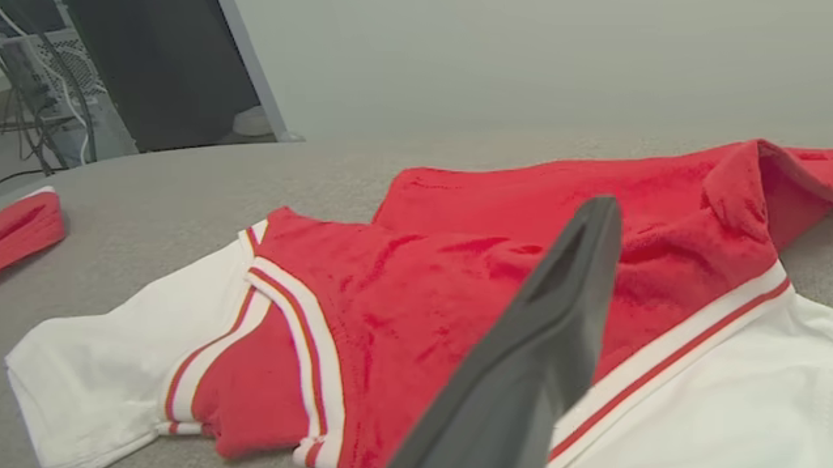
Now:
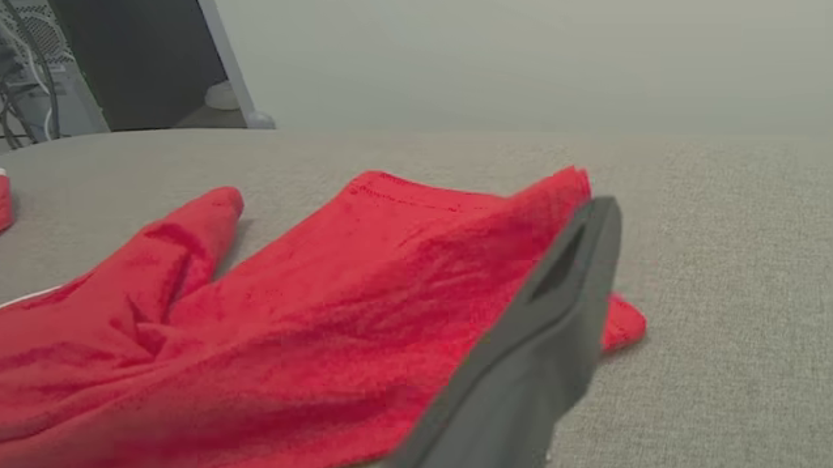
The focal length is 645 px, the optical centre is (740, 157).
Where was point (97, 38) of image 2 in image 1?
[128, 69]
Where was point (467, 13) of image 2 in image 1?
[491, 22]
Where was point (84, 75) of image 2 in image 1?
[116, 106]
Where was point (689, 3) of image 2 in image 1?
[709, 0]
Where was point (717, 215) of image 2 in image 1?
hidden
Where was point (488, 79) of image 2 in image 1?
[513, 86]
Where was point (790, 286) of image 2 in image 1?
out of view
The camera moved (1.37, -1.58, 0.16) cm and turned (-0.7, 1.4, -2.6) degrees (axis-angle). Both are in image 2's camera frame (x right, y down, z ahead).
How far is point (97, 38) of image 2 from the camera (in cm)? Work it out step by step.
Same point in image 1: (128, 69)
Lens distortion: too large to triangulate
Estimated depth ≈ 134.1 cm
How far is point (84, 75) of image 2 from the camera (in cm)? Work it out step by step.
Same point in image 1: (116, 106)
Lens distortion: too large to triangulate
Estimated depth ≈ 130.6 cm
